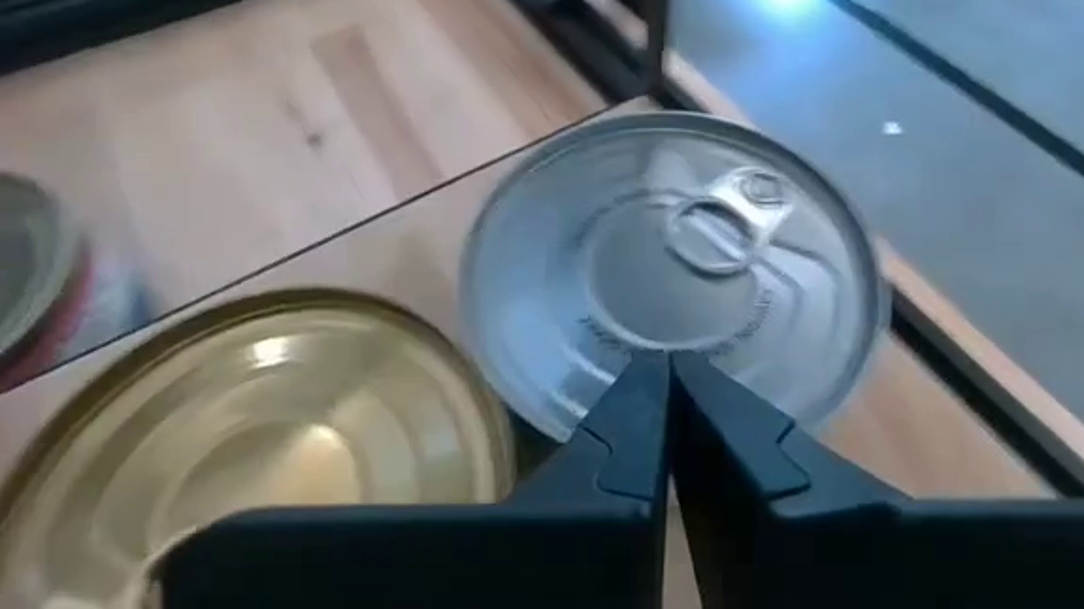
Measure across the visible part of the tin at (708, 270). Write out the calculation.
Physical size ≈ 8.9 cm
Edges: (461, 284), (875, 262)
Size in pixels = √((875 - 461)² + (284 - 262)²) = 415 px
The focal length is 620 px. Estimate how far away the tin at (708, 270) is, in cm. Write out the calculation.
Depth = focal length × physical size / size in pixels = 620 × 8.9 / 415 = 13.3 cm
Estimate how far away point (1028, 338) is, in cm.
107.8
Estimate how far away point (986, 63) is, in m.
1.51
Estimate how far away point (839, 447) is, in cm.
17.7
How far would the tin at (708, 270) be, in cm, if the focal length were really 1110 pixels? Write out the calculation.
Depth = focal length × physical size / size in pixels = 1110 × 8.9 / 415 = 23.8 cm
